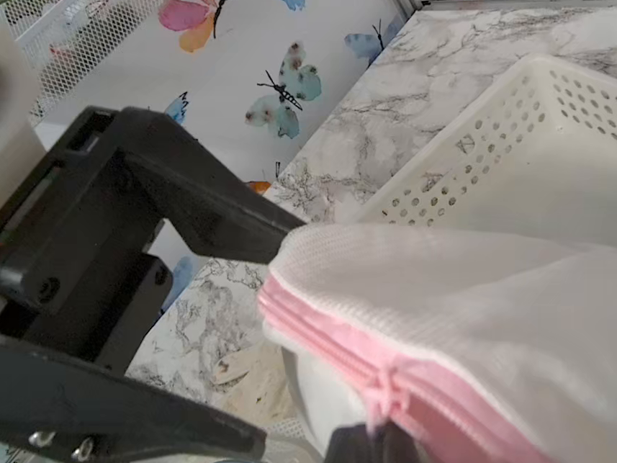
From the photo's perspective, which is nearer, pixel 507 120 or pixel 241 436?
pixel 241 436

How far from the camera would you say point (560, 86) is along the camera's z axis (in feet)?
1.333

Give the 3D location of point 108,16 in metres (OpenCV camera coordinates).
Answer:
(-0.188, -0.193, 0.466)

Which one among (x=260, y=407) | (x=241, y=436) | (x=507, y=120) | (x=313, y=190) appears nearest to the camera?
(x=241, y=436)

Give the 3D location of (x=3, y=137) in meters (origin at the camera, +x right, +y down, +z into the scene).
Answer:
(-0.070, -0.021, 0.119)

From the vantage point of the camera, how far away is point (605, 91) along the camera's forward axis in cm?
35.7

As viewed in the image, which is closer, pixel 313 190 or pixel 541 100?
pixel 541 100

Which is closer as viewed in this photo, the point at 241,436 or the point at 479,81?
the point at 241,436

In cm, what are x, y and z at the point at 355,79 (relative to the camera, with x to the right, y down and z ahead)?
(8.6, -25.0, 82.1)

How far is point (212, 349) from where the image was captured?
23.53 inches

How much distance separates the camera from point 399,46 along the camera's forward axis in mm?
727

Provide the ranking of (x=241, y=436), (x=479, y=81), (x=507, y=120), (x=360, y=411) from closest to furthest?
(x=360, y=411), (x=241, y=436), (x=507, y=120), (x=479, y=81)

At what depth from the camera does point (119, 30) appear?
1.563ft

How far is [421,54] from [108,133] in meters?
0.602

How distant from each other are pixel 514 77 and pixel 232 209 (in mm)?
358

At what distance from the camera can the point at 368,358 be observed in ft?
0.341

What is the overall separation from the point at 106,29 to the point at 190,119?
247 mm

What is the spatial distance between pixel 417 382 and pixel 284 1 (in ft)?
2.364

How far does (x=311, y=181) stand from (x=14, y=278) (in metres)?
0.538

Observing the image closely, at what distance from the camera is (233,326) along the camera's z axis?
59.7cm

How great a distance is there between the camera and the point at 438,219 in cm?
46.1

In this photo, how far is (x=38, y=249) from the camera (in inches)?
5.63

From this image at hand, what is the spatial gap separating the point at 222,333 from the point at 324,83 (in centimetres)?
41.5
